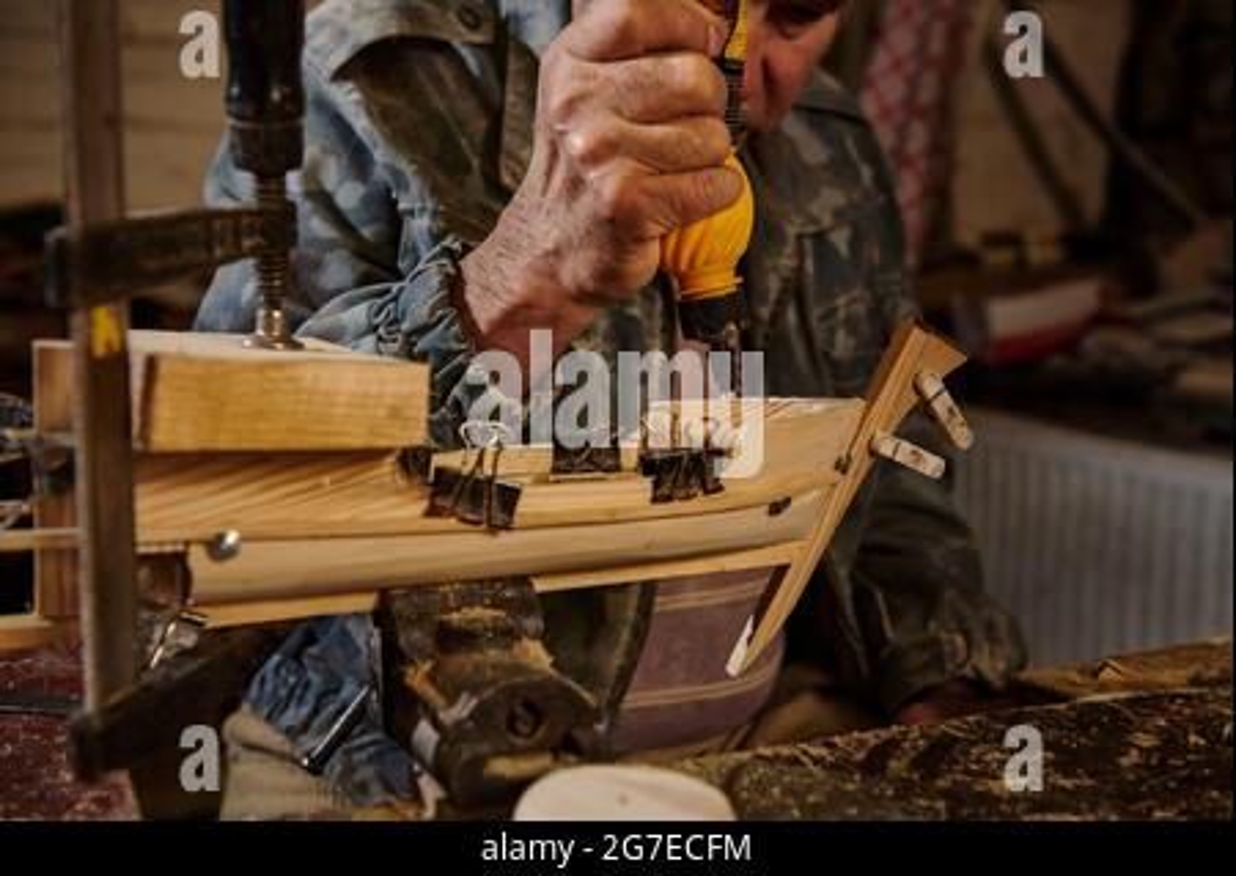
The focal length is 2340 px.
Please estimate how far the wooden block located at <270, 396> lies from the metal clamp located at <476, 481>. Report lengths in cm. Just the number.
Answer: 11.8
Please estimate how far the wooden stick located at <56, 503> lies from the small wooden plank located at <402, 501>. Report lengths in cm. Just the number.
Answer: 15.5
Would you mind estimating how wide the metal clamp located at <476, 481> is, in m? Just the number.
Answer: 0.040
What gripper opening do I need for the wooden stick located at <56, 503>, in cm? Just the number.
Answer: 1.6
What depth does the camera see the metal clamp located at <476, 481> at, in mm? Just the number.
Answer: 1079
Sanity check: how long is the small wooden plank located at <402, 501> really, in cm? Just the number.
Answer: 31.6
